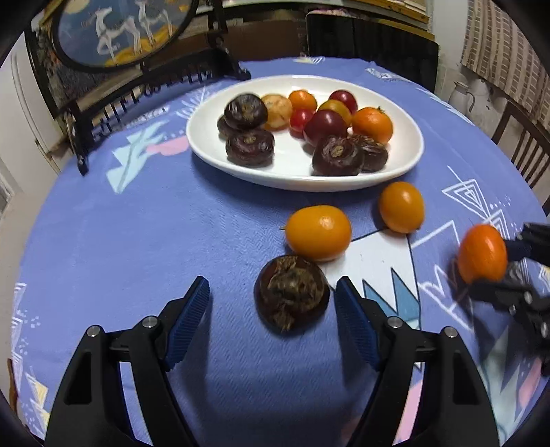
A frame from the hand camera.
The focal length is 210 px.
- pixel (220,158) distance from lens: 0.177 m
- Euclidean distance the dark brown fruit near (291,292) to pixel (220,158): 0.132 m
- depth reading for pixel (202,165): 0.200 m
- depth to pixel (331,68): 0.400 m
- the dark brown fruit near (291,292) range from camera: 0.102 m
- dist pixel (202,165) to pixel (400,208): 0.181 m
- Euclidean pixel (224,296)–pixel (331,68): 0.543 m
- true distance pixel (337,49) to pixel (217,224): 2.517 m
